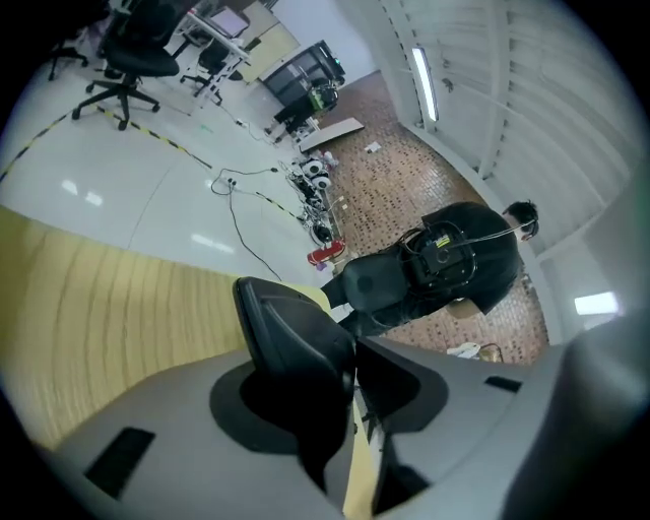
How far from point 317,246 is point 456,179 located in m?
2.510

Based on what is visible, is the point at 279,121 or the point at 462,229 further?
the point at 279,121

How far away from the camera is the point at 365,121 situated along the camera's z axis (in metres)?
3.262

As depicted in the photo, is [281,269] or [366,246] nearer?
[281,269]

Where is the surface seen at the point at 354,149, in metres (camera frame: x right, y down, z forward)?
(0.646, -2.667, 3.173)

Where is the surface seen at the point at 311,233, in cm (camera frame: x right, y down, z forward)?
(-21.5, -36.4, 195.8)

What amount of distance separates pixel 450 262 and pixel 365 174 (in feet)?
9.805

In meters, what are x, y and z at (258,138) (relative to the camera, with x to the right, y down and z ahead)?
(-1.020, -1.806, 1.791)

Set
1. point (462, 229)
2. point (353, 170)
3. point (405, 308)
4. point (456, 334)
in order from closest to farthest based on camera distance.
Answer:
1. point (462, 229)
2. point (405, 308)
3. point (456, 334)
4. point (353, 170)

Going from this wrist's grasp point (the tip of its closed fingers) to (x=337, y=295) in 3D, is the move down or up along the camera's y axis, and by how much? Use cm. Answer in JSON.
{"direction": "down", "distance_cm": 13.8}

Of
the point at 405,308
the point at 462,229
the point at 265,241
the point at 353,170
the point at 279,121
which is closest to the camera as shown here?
the point at 462,229

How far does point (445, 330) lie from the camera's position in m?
1.546

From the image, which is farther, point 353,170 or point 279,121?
point 353,170

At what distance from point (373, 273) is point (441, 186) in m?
2.468

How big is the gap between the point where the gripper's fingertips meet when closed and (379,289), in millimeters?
584

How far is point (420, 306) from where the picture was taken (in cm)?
61.7

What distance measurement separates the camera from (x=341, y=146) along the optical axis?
341.7 cm

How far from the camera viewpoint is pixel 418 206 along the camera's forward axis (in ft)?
7.052

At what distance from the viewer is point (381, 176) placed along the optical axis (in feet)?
8.664

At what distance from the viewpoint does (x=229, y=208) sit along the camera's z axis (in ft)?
3.233

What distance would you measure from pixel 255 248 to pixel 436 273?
3.665 feet

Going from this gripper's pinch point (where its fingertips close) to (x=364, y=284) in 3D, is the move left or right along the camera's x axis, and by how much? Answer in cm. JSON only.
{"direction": "right", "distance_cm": 15.4}

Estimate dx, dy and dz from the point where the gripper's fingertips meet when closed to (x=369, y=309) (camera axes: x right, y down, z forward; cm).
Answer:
(17.5, 16.1, 54.3)

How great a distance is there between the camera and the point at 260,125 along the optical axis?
2034mm

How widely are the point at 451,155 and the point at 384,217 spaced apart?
1767 mm

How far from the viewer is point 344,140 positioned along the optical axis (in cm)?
342.3

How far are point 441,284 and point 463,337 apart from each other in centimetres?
172.2
